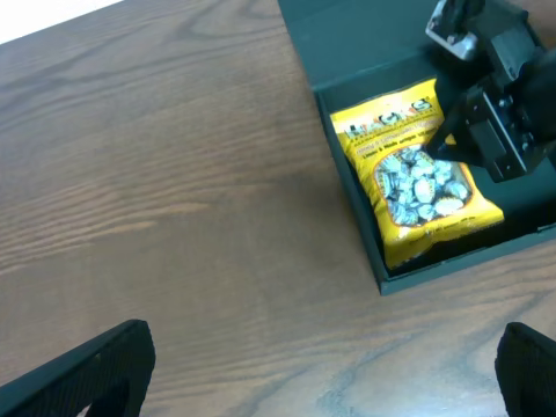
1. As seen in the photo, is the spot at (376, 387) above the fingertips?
No.
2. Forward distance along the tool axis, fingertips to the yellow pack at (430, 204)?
That'd be 23.4 cm.
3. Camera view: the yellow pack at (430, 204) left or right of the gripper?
The answer is right.
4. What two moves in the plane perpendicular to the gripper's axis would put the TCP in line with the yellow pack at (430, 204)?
Move the gripper 9.7 cm to the right and 7.2 cm down.
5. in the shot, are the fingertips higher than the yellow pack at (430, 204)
No.
